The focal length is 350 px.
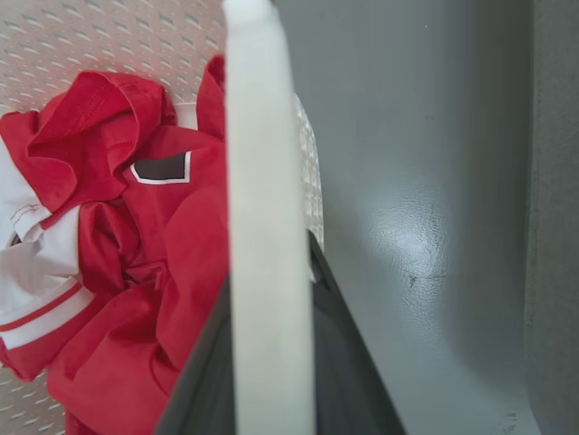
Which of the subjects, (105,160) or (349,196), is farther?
(349,196)

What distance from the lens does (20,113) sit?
0.662 ft

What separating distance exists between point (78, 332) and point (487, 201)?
0.343m

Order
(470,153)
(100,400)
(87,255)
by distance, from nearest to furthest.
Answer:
(100,400) < (87,255) < (470,153)

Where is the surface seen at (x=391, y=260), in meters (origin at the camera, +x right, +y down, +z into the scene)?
(0.100, 0.043, 0.350)

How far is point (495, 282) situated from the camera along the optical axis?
0.329m

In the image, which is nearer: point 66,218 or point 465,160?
point 66,218

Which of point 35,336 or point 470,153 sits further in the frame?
point 470,153

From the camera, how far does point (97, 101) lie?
0.198 m

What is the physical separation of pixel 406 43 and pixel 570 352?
11.91 inches

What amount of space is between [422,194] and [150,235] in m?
0.258

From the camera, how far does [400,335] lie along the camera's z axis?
0.350m

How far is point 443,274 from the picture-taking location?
34.0 centimetres

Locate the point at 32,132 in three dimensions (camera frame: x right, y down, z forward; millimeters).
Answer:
(-157, -52, 198)

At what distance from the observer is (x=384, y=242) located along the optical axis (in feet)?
1.153

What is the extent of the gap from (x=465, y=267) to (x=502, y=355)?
0.085 metres

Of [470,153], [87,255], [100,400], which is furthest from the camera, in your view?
[470,153]

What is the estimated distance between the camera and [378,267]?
0.353 meters

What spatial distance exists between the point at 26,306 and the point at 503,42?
43.5 centimetres

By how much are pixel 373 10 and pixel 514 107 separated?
0.562ft

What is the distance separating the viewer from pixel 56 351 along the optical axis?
0.579ft

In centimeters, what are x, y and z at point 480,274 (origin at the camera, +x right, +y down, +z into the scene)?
(17.6, 5.3, 33.2)

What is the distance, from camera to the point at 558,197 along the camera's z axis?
0.205 meters
